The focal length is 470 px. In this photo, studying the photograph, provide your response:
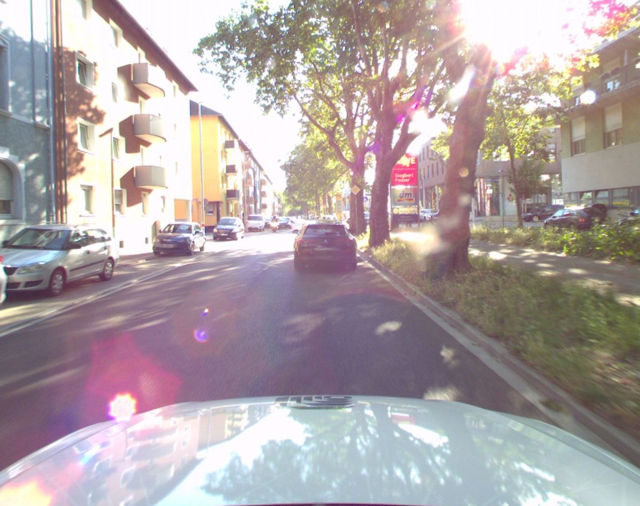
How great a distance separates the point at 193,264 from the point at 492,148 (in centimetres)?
2684

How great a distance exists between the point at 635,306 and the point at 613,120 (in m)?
31.9

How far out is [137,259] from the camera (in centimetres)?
1813

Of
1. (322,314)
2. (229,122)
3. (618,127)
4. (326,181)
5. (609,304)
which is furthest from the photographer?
(326,181)

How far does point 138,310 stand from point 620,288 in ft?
25.5

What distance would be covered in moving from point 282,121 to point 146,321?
83.3 ft

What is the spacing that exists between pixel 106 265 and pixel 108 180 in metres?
10.7

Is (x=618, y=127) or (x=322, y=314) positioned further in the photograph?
(x=618, y=127)

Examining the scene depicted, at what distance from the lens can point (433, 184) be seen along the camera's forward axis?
7551 cm

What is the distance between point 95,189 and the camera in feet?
67.2

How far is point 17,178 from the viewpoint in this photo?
1512 centimetres

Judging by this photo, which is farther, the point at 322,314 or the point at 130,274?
the point at 130,274

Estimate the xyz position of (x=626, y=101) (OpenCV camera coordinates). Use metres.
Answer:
(19.47, -9.62, 30.18)

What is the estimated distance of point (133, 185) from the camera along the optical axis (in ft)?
81.5

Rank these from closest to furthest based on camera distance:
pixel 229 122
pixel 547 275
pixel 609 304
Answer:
pixel 609 304, pixel 547 275, pixel 229 122

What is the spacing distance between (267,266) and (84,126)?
11.8 metres

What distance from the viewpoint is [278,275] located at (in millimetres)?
12205

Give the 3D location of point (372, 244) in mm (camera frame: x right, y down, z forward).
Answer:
(2022, -378, 18943)

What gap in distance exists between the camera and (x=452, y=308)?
7272 mm

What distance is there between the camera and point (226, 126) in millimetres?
55245

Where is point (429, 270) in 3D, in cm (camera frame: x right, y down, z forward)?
(218, 32, 969)

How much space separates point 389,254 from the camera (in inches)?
563

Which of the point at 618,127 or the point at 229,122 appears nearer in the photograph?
the point at 618,127
